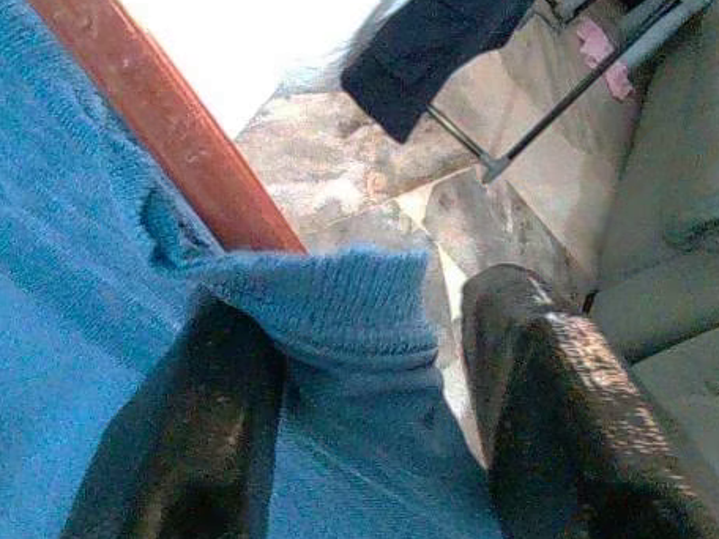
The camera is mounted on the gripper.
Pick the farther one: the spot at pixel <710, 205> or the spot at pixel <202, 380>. The spot at pixel <710, 205> is further.
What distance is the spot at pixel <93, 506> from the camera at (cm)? 5.9 centimetres, roughly.
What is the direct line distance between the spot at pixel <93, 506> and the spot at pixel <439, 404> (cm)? The distance is about 4.3 centimetres.
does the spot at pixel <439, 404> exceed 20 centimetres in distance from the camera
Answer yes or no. no
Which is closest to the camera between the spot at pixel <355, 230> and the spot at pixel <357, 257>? The closer one is the spot at pixel <357, 257>.
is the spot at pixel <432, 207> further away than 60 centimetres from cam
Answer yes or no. yes
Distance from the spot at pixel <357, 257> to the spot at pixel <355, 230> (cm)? roughly 98.6 centimetres
